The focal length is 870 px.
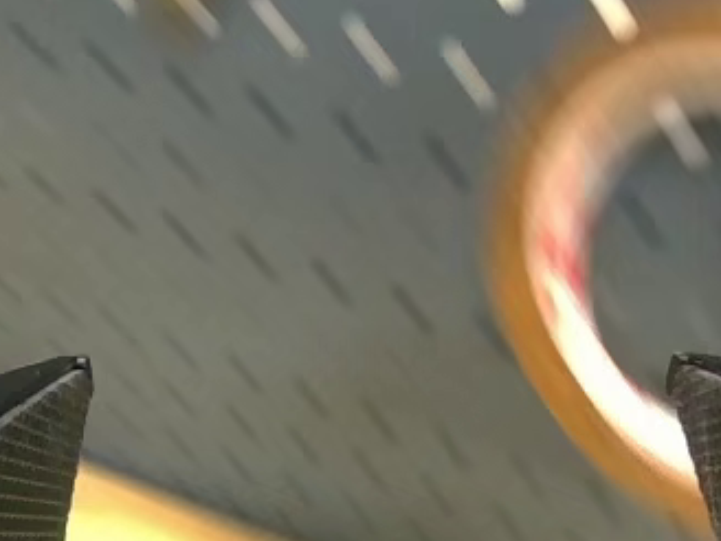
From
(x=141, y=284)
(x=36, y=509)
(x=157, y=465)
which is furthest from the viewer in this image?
(x=157, y=465)

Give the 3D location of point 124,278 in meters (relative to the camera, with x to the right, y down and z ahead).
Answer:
(-0.074, 0.002, 0.267)

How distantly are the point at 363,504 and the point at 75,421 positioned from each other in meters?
0.210

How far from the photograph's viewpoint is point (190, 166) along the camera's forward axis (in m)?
0.233

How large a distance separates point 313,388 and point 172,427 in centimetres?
6.5

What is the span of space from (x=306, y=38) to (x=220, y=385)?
127 mm

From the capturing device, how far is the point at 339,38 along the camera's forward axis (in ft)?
0.649

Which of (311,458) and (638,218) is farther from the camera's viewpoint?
(311,458)

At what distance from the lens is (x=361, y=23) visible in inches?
7.64

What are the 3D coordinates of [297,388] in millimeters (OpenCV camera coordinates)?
(-20, 37, 272)

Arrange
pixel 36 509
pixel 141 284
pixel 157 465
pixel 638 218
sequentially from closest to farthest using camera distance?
pixel 36 509 → pixel 638 218 → pixel 141 284 → pixel 157 465

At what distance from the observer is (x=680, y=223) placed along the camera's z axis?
19.2 cm

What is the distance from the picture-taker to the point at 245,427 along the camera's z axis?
0.955ft

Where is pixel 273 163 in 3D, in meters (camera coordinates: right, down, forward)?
(-0.023, -0.027, 0.224)

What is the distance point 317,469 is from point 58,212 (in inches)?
4.72

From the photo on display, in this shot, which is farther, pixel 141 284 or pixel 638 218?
pixel 141 284

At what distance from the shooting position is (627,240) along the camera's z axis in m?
0.198

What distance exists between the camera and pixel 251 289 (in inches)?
9.91

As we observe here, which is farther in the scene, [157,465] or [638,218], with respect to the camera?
[157,465]

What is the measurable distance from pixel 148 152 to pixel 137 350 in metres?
0.080

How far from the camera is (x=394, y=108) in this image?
0.665 ft

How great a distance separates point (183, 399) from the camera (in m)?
0.293

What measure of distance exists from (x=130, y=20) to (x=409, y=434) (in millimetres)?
144
